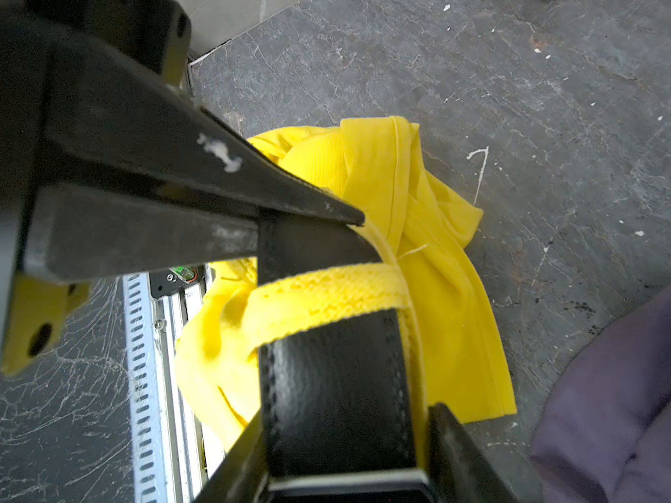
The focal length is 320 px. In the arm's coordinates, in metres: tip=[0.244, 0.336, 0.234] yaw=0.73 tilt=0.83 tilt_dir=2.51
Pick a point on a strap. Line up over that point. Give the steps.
Strap: pixel (335, 396)
Spot straight below the gripper: (360, 417)
Error right in the image ≈ 0.000 m
Error up in the image ≈ 0.007 m
Image right, in the arm's axes = (cos(yaw), sin(yaw)) = (cos(0.73), sin(0.73)) = (0.745, 0.667)
Image up, in the arm's axes = (-sin(yaw), cos(yaw)) = (-0.667, 0.745)
Move = error right × image right + error up × image up = 0.000 × (0.745, 0.667) + 0.007 × (-0.667, 0.745) = (-0.005, 0.005) m
Goal = tip + move = (0.244, 0.336) + (-0.005, 0.005) = (0.239, 0.341) m
Length of the move = √((-0.005)² + 0.005²) = 0.007 m
Lined up to begin with (within 0.02 m)? 0.007 < 0.02, so yes
